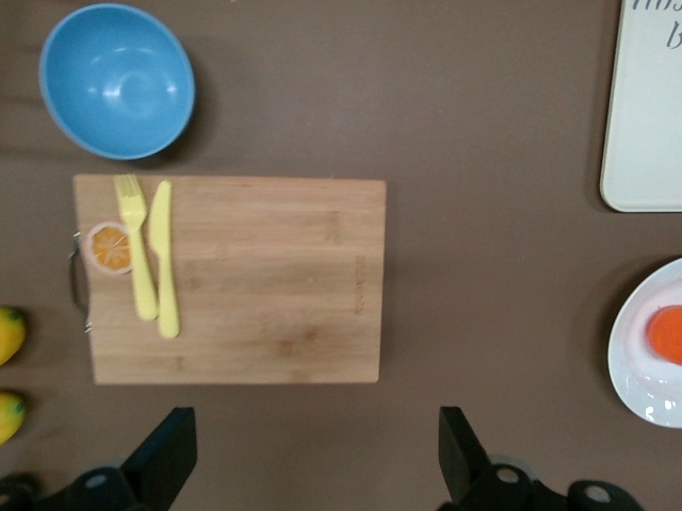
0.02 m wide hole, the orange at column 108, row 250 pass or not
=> No
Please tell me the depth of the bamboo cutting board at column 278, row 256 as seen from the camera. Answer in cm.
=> 45.7 cm
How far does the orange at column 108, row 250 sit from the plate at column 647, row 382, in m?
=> 0.667 m
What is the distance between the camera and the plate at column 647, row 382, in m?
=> 0.522 m
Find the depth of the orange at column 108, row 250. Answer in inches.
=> 17.4 in
